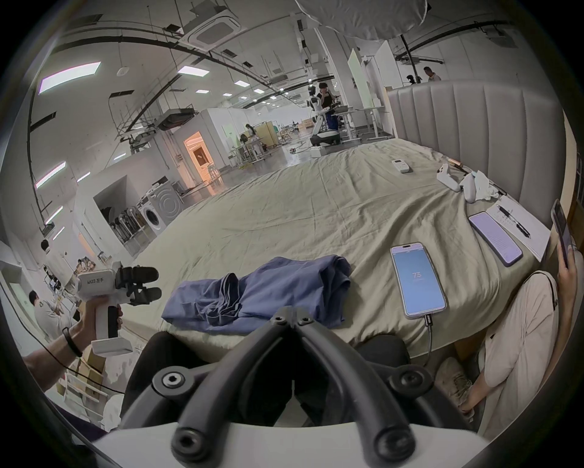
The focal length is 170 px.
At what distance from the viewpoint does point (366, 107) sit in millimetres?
3067

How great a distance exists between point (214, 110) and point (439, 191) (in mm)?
8262

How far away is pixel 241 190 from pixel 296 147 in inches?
182.81

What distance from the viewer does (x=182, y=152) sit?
632.3 cm

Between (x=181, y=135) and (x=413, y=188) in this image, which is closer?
(x=413, y=188)

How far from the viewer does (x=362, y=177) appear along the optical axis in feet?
2.025

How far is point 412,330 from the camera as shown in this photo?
19.2 centimetres

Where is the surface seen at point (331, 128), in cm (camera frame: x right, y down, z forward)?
(97.2, -263.5, 374.5)

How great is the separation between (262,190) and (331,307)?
0.767m

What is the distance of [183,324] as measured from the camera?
31.8 centimetres

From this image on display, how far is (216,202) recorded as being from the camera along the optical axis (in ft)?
3.591

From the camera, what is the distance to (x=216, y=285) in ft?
1.127

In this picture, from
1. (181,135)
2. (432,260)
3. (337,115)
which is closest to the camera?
(432,260)

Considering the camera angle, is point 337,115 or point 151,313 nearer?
point 151,313

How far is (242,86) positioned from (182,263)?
820.3 centimetres

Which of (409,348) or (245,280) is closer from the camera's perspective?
(409,348)

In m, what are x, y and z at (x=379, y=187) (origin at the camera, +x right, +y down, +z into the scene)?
(0.290, -0.156, 0.515)

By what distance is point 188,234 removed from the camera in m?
0.797

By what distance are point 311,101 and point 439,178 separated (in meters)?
3.917

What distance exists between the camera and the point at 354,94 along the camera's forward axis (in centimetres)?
409.0

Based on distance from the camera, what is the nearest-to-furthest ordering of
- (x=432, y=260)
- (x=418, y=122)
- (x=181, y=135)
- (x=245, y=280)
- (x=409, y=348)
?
(x=409, y=348) < (x=432, y=260) < (x=245, y=280) < (x=418, y=122) < (x=181, y=135)

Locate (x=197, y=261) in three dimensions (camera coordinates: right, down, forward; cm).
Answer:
(-33.0, 9.4, 53.9)

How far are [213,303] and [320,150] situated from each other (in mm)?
3305
